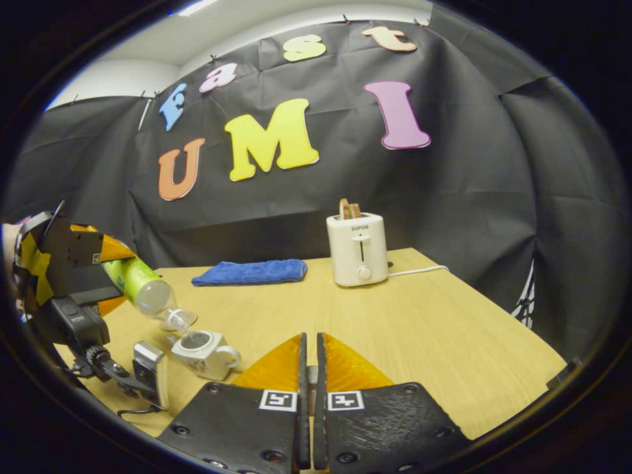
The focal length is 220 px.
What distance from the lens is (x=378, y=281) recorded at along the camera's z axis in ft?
1.459

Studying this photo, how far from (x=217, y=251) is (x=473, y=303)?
847mm

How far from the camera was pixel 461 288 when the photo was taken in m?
0.339

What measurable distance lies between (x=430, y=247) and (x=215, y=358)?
0.671m

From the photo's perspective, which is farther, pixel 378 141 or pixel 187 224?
pixel 187 224

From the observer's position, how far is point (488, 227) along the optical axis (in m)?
0.513

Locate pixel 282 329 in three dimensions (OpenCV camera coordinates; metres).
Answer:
(-0.055, 0.172, 0.311)

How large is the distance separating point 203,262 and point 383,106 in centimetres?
96.8

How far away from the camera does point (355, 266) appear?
43.9cm

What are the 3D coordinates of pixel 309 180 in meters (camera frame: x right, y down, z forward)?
(-0.020, -0.210, 0.666)

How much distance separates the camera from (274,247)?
2.422 ft

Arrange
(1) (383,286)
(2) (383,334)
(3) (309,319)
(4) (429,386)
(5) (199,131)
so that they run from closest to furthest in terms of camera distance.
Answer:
(4) (429,386)
(2) (383,334)
(3) (309,319)
(1) (383,286)
(5) (199,131)

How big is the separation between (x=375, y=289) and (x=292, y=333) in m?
0.210

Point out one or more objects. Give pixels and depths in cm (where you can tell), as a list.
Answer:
- wooden table (419, 316): 28.3 cm
- white toaster (358, 249): 43.1 cm
- bottle (145, 289)
- folded blue cloth (251, 270): 60.0 cm
- teapot (201, 352): 16.8 cm

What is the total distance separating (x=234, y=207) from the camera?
739 millimetres

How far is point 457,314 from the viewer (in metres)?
0.255

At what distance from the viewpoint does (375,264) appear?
43.6 cm

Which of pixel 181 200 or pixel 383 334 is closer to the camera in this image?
pixel 383 334
